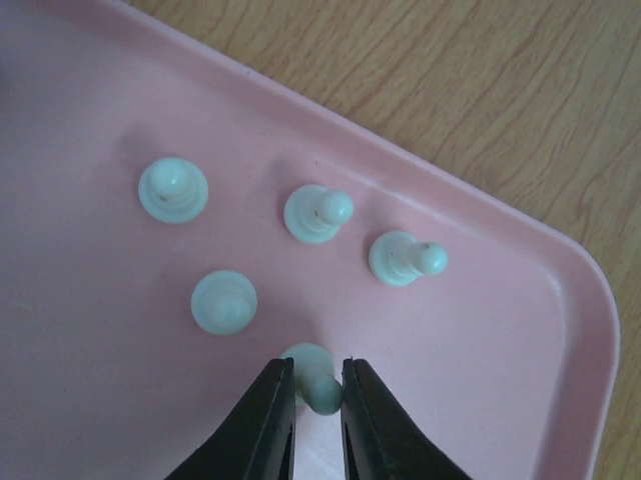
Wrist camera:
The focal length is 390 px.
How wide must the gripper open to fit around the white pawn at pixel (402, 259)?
1.4 cm.
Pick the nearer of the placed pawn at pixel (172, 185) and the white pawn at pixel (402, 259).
The placed pawn.
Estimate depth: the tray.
12.4 cm.
